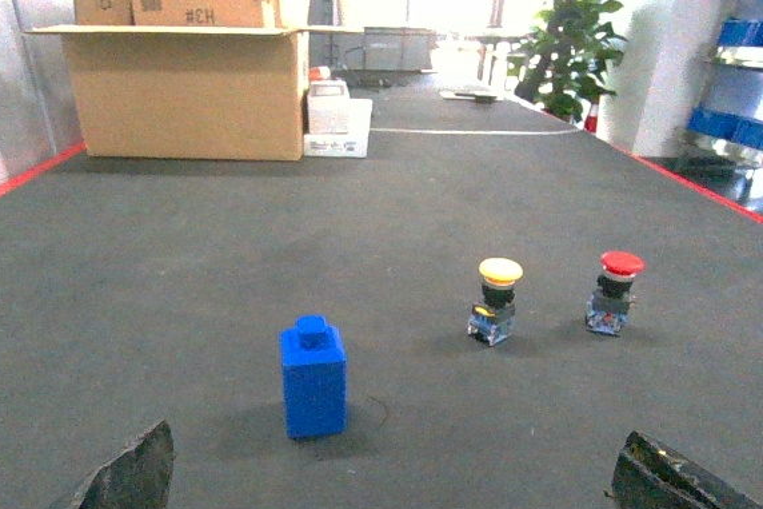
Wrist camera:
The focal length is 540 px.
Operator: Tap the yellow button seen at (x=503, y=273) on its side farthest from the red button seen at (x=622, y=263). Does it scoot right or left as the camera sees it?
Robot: Right.
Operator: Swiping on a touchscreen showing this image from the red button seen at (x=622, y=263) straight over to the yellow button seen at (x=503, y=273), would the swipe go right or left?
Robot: Left.
